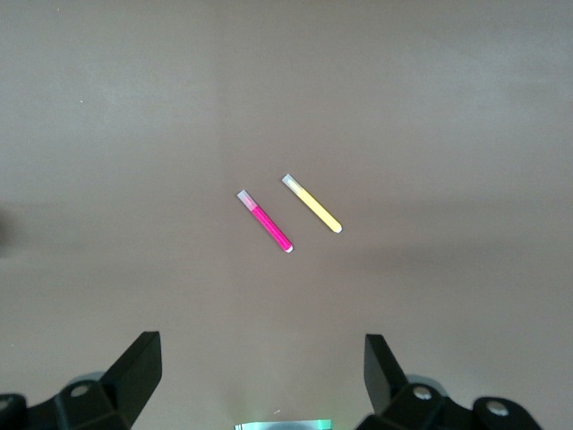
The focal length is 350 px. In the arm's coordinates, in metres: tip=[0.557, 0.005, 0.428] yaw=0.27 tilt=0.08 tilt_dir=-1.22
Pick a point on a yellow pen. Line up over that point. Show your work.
Yellow pen: at (303, 194)
Spot straight below the gripper: (277, 201)
Gap right in the image ≈ 0.042 m
Gap up in the image ≈ 0.011 m
Image right, in the arm's axes = (cos(yaw), sin(yaw)) = (cos(0.27), sin(0.27)) = (0.964, 0.267)
Image up, in the arm's axes = (-sin(yaw), cos(yaw)) = (-0.267, 0.964)
Move = gap right × image right + gap up × image up = 0.042 × (0.964, 0.267) + 0.011 × (-0.267, 0.964) = (0.038, 0.022) m
New position = tip + move = (0.557, 0.005) + (0.038, 0.022) = (0.595, 0.027) m
Length of the move = √(0.038² + 0.022²) = 0.044 m
Already lined up (within 0.02 m)? 0.044 ≥ 0.02, so no
